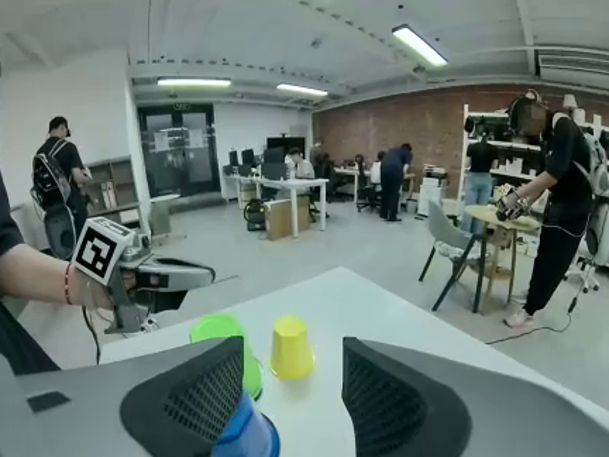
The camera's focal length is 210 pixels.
- Any idea how wide the yellow cup is?
- around 0.055 m
- What's the depth to the yellow cup?
- around 0.268 m
